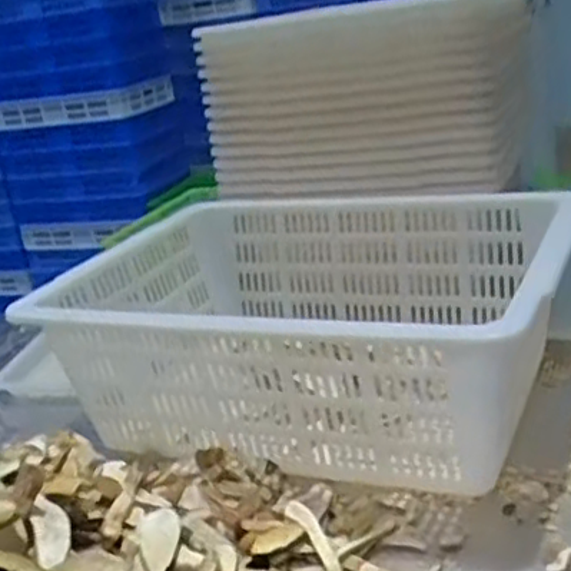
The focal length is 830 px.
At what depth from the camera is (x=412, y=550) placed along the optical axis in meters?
0.701

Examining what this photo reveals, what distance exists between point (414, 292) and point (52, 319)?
18.35 inches

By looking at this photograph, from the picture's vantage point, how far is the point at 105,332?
2.753 feet

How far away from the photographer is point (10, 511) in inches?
20.66

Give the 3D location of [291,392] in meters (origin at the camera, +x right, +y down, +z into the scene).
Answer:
(0.006, 0.102, 0.797)

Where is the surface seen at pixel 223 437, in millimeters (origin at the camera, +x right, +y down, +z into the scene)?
(-63, 156, 866)

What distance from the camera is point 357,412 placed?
774 mm

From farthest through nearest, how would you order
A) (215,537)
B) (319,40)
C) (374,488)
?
(319,40)
(374,488)
(215,537)

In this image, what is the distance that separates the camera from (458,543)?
700 mm

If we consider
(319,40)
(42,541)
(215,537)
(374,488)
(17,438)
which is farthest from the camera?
(319,40)

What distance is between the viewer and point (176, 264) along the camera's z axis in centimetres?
117.5

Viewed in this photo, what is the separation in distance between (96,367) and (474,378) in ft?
1.329

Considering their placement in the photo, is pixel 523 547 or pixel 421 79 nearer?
pixel 523 547

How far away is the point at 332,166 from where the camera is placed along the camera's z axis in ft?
3.831

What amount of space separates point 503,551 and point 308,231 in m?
0.587

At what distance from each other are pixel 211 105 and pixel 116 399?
540 mm

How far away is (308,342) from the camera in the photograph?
73.4cm

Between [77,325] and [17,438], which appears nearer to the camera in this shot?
[77,325]

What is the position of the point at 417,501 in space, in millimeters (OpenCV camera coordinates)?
(120, 196, 762)

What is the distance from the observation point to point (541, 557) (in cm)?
66.7

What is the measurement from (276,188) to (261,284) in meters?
0.142

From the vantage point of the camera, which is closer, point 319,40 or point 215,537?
point 215,537

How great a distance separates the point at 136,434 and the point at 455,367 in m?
0.399
